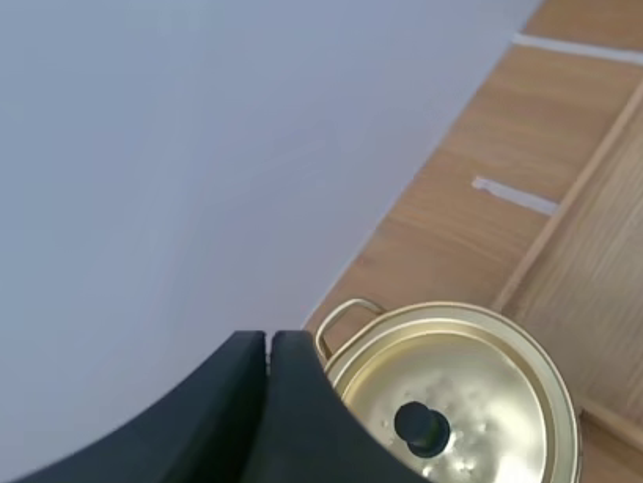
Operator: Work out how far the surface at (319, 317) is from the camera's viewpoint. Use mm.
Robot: Maybe 544 mm.
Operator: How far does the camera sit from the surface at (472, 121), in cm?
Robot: About 56.8 cm.
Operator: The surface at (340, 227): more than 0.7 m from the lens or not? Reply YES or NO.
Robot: NO.
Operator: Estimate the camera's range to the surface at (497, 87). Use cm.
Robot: 57.5 cm, roughly.
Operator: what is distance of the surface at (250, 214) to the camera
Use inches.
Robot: About 17.9 in.
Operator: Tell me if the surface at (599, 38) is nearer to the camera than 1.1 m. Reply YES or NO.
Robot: YES.
